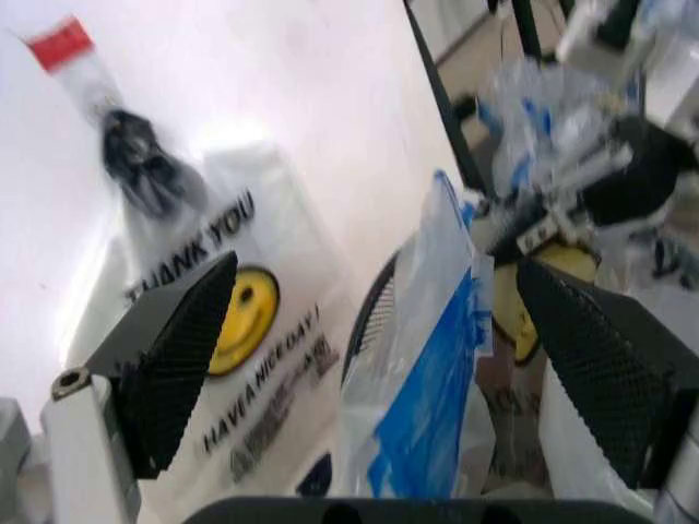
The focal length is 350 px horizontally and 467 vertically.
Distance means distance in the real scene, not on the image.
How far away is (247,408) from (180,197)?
213 mm

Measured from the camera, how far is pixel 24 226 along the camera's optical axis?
340mm

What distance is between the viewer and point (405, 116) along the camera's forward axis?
0.65 m

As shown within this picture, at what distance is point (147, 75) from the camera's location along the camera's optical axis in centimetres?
40.3

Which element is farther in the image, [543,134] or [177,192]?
[543,134]

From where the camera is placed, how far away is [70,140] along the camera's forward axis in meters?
0.36

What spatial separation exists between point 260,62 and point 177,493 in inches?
16.69

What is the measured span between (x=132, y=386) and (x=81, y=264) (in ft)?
1.23

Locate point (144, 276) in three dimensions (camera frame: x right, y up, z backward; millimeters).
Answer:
(-223, -11, -386)

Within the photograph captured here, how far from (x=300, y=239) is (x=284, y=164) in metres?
0.08

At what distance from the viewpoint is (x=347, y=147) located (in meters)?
0.57

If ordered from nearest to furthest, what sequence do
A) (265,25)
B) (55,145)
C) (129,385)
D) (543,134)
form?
1. (129,385)
2. (55,145)
3. (265,25)
4. (543,134)

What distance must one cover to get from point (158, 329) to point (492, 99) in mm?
1207

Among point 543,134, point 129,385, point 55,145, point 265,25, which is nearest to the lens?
point 129,385

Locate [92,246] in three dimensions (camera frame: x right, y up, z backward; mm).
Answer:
(-271, 14, -370)

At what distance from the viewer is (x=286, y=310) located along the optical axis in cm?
48.4

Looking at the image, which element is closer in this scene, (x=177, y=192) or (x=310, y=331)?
(x=177, y=192)

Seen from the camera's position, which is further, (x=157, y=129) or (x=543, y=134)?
(x=543, y=134)

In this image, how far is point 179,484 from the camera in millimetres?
411

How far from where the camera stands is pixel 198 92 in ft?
1.43

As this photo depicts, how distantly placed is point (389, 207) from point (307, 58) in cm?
22.9

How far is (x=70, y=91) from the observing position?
0.36 metres

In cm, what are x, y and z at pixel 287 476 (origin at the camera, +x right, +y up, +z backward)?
(-8.5, -22.6, -49.8)
